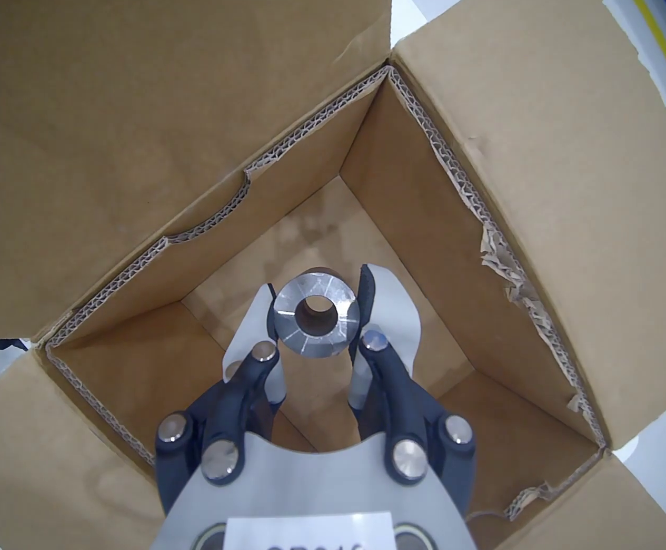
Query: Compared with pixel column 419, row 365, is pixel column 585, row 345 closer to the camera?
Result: Yes
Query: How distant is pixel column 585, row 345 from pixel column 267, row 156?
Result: 21.5 centimeters
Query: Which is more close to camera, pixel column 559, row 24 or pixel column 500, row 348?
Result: Pixel column 559, row 24
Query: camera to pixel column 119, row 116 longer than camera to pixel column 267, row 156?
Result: No
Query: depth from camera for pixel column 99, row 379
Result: 13.5 centimeters
